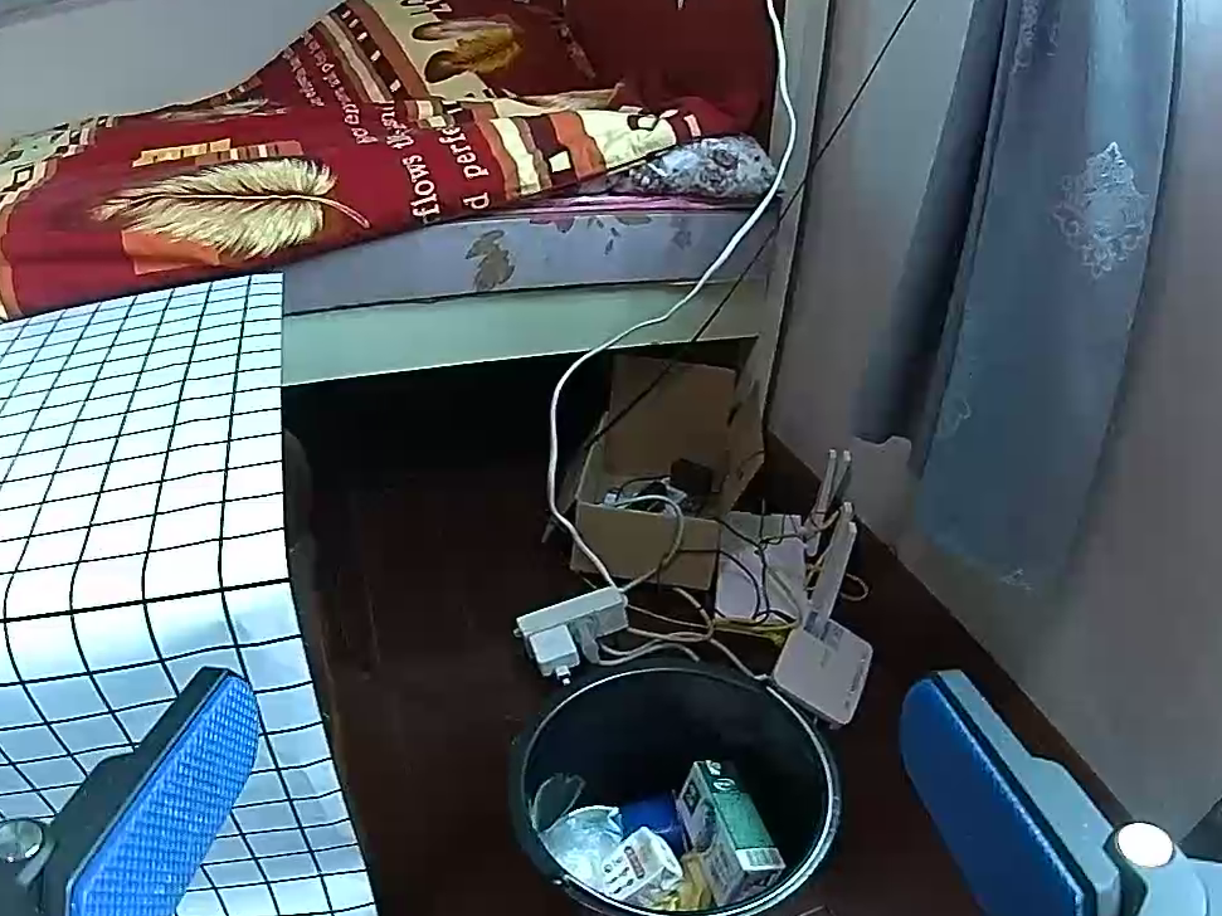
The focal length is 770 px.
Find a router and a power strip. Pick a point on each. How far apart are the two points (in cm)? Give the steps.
Router: pixel (822, 656), depth ≈ 88.5 cm
Power strip: pixel (570, 624), depth ≈ 91.2 cm
Difference in the image plane ≈ 30.9 cm
Depth difference = 91.2 - 88.5 = 2.7 cm
Total distance = √(difference in the image plane² + depth difference²) = √(30.9² + 2.7²) = 31.0 cm
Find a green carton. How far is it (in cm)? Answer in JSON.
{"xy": [734, 832], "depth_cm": 54.6}
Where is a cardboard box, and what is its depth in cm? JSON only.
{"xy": [658, 517], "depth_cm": 101.1}
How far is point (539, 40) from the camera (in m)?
1.52
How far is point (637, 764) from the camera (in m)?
0.65
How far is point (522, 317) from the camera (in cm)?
101.2
